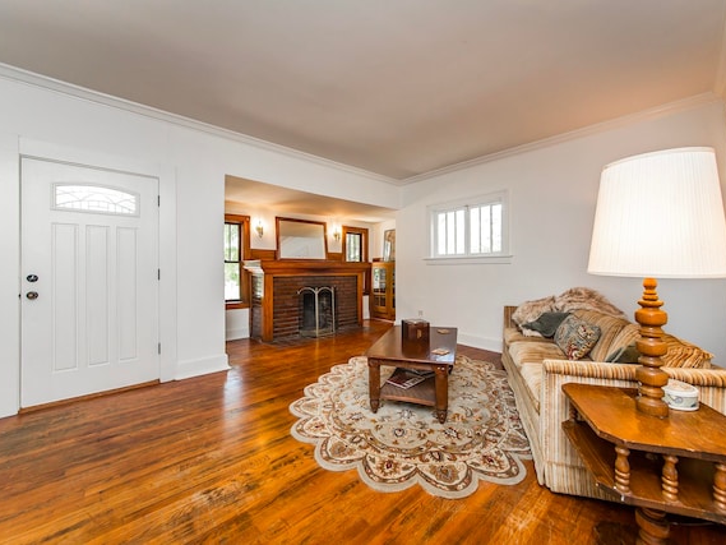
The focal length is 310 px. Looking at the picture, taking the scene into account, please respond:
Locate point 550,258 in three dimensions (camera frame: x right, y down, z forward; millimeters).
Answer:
(2212, -167, 3532)

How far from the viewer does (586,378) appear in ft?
4.57

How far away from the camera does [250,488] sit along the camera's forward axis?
1.58 metres

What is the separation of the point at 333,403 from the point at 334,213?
3.84 m

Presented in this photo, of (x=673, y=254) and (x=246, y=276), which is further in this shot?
(x=246, y=276)

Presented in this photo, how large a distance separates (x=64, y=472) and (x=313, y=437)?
4.38 feet

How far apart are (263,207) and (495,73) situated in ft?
13.0

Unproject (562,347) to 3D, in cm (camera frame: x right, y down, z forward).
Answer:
(168, 63, 252)

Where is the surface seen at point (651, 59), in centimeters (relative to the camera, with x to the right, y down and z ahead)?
(209, -154, 214)

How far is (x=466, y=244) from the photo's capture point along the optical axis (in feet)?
14.7

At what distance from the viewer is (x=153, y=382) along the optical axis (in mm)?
3041

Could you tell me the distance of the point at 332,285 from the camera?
18.3 ft

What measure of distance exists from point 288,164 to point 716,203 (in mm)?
3830

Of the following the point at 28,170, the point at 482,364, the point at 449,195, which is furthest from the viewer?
the point at 449,195

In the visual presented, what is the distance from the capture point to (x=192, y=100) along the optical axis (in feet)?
9.25

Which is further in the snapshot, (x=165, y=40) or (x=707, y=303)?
(x=707, y=303)

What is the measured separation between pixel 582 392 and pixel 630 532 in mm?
580

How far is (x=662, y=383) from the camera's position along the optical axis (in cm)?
108

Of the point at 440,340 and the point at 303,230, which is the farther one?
the point at 303,230

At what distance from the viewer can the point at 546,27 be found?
6.16 ft

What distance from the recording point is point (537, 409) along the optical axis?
165 cm

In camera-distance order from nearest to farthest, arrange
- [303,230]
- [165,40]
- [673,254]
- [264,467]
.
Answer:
[673,254] → [264,467] → [165,40] → [303,230]

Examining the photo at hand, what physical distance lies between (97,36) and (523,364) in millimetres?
3636
